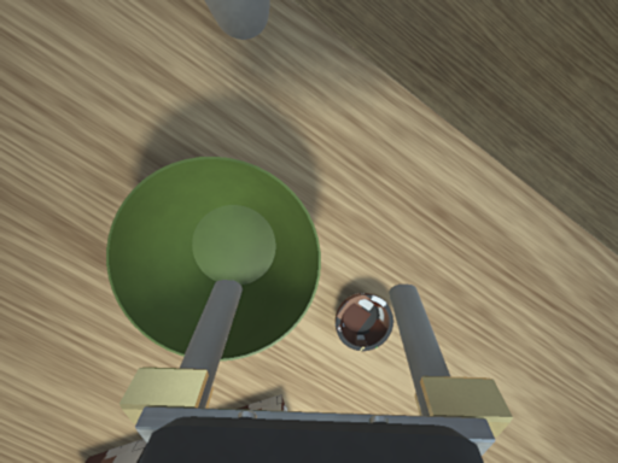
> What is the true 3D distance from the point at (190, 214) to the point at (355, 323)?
20.9 centimeters
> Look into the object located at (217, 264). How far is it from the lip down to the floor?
7.5 centimeters
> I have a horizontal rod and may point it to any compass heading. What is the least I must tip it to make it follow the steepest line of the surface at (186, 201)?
59 deg
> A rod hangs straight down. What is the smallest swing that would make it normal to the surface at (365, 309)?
0 deg
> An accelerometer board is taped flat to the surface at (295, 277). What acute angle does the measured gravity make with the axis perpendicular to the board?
63 deg
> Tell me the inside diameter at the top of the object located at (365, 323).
5.2 centimeters
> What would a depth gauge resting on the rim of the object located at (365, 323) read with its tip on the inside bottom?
2.0 centimeters
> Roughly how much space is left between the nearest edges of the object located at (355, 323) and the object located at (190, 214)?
5.9 centimeters
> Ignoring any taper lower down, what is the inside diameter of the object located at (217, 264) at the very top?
15.8 centimeters
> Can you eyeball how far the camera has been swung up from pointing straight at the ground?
9 deg
